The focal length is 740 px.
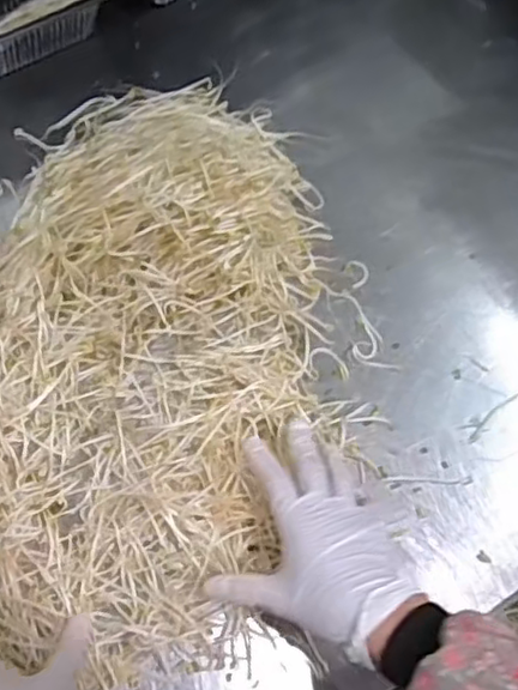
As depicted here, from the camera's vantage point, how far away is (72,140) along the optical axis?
28.01 inches

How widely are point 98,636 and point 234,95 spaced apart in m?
0.535

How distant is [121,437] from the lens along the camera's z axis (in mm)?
600

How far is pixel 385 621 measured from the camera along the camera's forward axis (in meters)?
0.466

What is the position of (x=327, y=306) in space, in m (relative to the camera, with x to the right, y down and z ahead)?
(0.058, -0.033, 0.680)

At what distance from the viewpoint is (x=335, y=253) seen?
27.65 inches

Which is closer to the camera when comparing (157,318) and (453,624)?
(453,624)

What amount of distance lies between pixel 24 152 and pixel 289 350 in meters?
0.313

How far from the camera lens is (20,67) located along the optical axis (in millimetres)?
739

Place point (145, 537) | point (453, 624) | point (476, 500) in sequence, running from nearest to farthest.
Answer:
point (453, 624)
point (145, 537)
point (476, 500)

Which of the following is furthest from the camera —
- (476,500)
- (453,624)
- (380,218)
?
(380,218)

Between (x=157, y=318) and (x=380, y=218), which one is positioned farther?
(x=380, y=218)

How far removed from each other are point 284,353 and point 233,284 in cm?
7.5

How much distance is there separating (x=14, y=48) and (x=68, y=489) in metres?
0.427

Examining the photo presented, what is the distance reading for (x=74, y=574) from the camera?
0.554 metres

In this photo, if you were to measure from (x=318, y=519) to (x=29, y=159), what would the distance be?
432 mm

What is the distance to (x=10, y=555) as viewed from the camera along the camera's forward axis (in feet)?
1.809

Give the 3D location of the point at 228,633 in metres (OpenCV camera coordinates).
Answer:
(-0.024, 0.225, 0.561)

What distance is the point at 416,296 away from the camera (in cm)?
69.6

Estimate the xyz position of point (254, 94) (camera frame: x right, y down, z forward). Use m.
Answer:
(-0.008, -0.250, 0.779)

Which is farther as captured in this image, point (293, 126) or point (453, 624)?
point (293, 126)

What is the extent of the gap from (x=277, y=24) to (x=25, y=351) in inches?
17.49

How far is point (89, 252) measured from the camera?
1.996 ft
